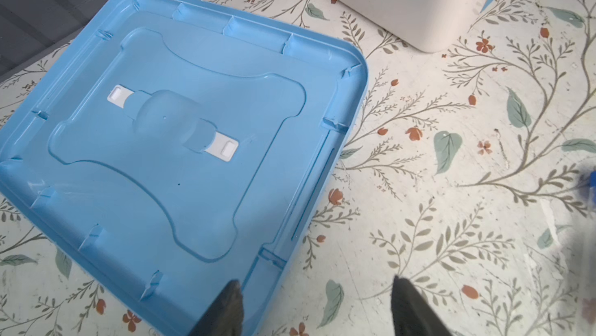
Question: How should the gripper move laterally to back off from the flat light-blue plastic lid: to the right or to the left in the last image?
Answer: Right.

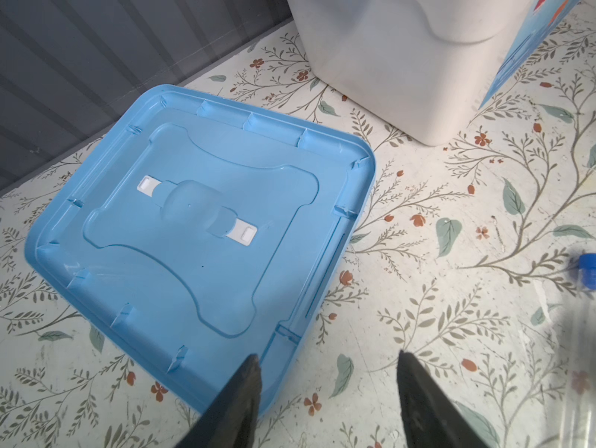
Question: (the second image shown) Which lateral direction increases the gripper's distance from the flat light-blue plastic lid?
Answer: Right.

